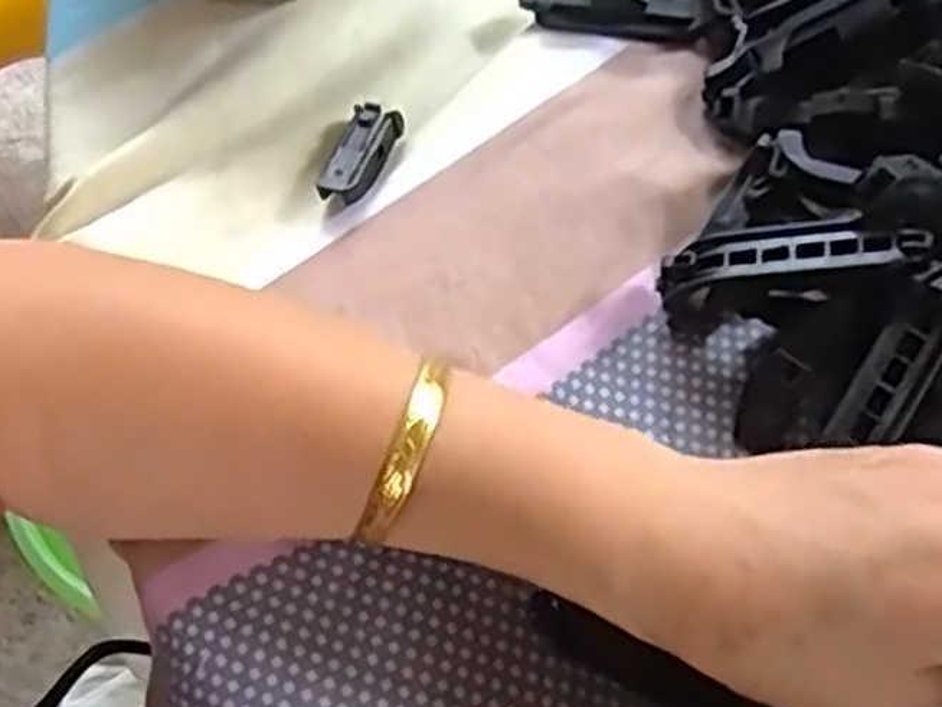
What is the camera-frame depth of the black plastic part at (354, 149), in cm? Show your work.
Edges: (392, 110), (340, 207)
Physical size parallel to the image plane: about 3.8 cm
Size in the image = sqrt((392 - 340)^2 + (207 - 110)^2) = 110 px
Focal length: about 1040 px
Depth = focal length * physical size / size in the image = 1040 * 3.8 / 110 = 35.9 cm
